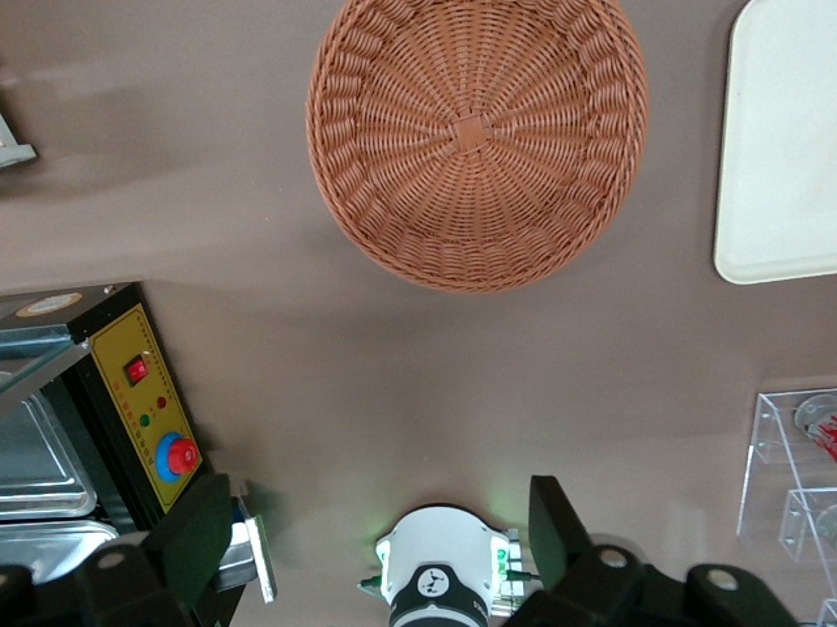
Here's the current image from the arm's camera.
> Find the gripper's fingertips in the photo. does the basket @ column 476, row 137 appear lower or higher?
higher
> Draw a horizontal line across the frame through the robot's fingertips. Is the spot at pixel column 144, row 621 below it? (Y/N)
Y
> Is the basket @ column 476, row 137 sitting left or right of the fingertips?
right
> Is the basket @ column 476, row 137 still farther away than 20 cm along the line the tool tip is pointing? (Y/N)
Y
